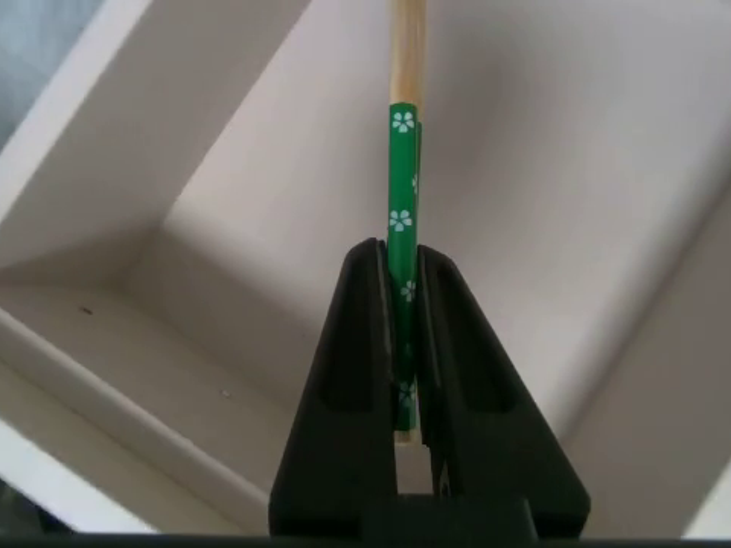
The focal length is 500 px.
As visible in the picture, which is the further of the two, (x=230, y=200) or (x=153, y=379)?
(x=230, y=200)

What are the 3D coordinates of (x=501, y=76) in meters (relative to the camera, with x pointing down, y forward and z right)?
(-0.143, 0.360, 0.099)

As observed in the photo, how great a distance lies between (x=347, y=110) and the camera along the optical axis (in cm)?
36.1

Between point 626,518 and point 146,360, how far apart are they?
0.261m

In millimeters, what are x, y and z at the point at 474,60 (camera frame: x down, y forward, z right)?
(-156, 361, 79)

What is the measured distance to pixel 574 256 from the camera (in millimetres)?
358

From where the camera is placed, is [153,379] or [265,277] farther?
[265,277]

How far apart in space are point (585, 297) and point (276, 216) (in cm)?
22.9

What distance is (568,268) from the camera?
357mm

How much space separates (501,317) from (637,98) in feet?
0.584

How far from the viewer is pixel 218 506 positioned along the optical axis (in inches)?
8.52

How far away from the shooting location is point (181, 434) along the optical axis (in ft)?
0.736

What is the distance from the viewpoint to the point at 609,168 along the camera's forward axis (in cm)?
35.7

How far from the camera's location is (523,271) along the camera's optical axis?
0.357 meters

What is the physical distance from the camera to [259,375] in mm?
359

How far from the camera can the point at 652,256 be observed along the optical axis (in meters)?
0.354

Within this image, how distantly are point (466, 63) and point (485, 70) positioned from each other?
0.014 meters

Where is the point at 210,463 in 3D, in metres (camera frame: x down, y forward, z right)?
(0.084, 0.220, -0.068)

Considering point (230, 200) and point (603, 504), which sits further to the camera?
point (230, 200)

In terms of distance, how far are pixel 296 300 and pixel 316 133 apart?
4.82 inches

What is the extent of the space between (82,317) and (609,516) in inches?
11.68
